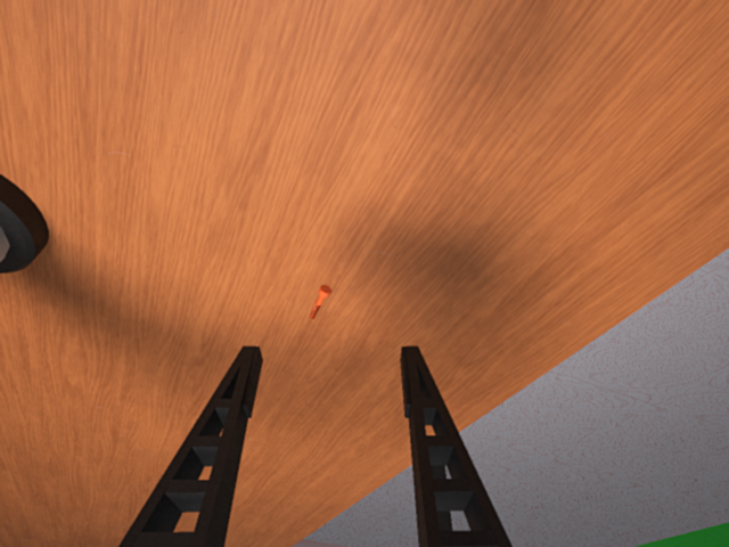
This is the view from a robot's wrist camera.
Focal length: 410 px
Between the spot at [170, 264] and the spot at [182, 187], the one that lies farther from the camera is the spot at [170, 264].
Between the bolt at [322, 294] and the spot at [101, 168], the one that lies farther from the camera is the bolt at [322, 294].
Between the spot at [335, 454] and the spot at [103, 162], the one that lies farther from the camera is the spot at [335, 454].
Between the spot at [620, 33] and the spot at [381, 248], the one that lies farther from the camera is the spot at [381, 248].
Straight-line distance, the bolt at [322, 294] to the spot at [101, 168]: 16.9 cm.
